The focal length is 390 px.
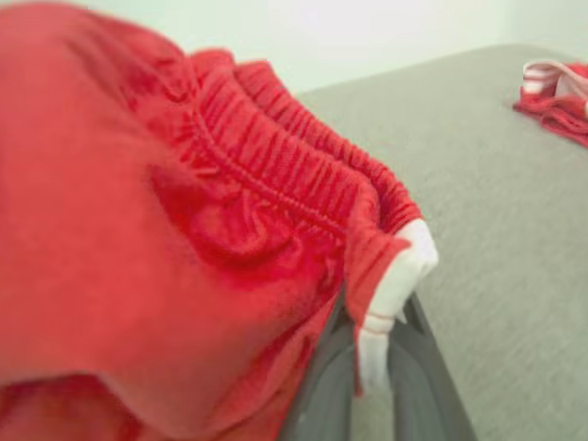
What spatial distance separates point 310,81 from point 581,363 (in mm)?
508

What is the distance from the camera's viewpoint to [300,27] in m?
0.530

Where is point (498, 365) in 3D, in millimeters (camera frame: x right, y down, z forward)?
(85, 60, 144)

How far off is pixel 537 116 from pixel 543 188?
0.105m

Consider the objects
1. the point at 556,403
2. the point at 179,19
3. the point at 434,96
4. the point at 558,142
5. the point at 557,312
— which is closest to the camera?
the point at 556,403

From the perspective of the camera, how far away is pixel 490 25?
0.671 m

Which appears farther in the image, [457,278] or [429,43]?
[429,43]

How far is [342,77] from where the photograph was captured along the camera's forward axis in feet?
1.930

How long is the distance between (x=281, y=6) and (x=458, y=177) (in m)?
0.369

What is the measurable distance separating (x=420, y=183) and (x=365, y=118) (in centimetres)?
10.6

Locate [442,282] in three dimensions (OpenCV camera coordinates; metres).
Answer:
(0.072, 0.030, 0.178)

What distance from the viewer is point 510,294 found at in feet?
0.556

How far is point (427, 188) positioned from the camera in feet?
0.775

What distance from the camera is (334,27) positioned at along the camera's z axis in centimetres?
54.9

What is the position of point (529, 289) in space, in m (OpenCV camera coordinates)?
(0.116, 0.033, 0.171)

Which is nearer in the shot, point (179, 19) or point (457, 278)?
point (457, 278)

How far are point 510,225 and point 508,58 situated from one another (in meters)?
0.357

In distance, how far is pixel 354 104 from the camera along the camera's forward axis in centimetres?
35.5

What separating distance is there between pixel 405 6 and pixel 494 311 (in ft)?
1.825

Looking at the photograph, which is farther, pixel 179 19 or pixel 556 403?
pixel 179 19

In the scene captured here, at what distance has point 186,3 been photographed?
464 millimetres

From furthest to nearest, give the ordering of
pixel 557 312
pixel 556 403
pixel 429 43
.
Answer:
pixel 429 43, pixel 557 312, pixel 556 403

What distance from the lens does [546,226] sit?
0.203 meters
